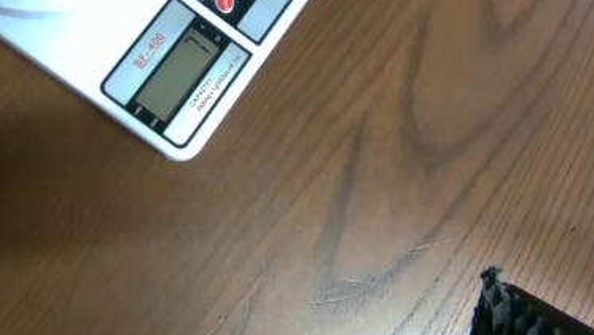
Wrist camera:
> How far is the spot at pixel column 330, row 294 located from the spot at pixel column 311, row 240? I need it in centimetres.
about 3.0 centimetres
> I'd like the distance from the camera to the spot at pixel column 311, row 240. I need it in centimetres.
about 29.3 centimetres
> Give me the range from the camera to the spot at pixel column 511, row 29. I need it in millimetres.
about 345 millimetres
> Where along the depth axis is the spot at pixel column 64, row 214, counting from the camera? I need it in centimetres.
about 26.3 centimetres
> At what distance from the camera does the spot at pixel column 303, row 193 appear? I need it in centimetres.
about 29.6 centimetres
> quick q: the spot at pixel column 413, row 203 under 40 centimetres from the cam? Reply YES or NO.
YES
